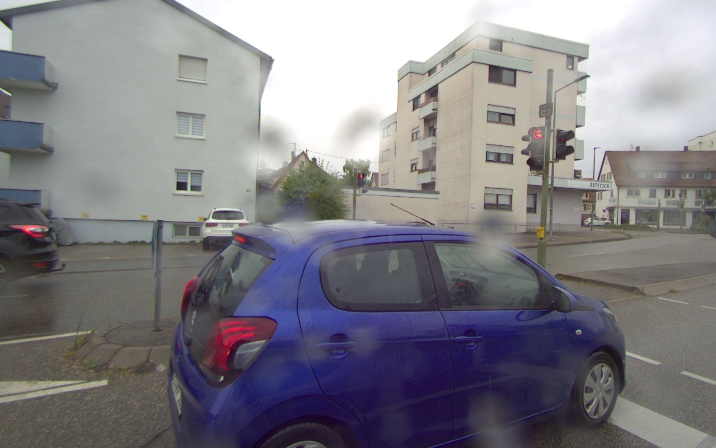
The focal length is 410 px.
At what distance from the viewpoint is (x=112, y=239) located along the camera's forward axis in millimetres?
19080

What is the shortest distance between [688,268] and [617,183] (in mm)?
66547

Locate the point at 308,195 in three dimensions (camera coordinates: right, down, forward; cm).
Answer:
(-201, -114, 1697)

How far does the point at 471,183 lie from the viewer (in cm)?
2915

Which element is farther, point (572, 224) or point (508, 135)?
point (572, 224)

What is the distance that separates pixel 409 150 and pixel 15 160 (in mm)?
28587

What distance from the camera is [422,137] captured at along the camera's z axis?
34616 mm

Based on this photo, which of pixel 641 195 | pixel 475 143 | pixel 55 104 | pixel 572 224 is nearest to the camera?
pixel 55 104

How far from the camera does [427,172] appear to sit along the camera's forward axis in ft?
111

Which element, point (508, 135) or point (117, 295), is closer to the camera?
point (117, 295)

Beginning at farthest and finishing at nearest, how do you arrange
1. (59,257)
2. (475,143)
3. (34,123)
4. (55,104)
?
(475,143) → (55,104) → (34,123) → (59,257)

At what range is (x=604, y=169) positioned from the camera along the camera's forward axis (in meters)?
71.3

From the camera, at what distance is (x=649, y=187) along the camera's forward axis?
216 ft

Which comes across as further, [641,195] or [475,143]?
[641,195]

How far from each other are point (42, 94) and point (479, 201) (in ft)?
83.2

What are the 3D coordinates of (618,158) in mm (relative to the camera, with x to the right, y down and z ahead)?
(45020, -10807, 69693)

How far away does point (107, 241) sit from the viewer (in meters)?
19.0

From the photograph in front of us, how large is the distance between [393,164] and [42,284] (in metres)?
36.3

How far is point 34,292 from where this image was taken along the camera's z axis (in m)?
7.21

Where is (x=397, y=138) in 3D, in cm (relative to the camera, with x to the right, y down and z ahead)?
(396, -829, 4127)

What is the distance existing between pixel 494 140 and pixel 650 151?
57.1m

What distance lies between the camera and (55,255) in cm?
750

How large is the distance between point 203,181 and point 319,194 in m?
6.87
